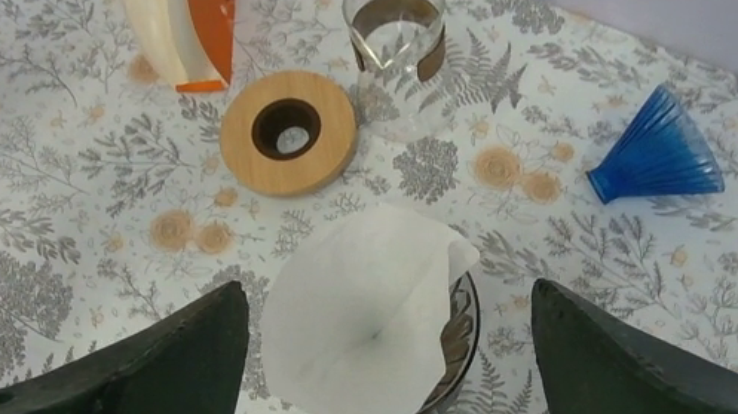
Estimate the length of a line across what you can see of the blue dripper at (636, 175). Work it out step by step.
Physical span ≈ 8.7 cm
Opposite edges: (601, 200), (700, 132)
Span in the image = √((700 − 601)² + (200 − 132)²) = 120 px
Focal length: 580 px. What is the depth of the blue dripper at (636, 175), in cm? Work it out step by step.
Depth = focal length × physical span ÷ span in the image = 580 × 8.7 ÷ 120 = 42.0 cm
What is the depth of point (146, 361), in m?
0.092
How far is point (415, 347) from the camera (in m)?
0.284
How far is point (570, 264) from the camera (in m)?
0.464
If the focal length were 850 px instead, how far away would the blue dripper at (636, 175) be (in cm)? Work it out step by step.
Depth = focal length × physical span ÷ span in the image = 850 × 8.7 ÷ 120 = 61.6 cm
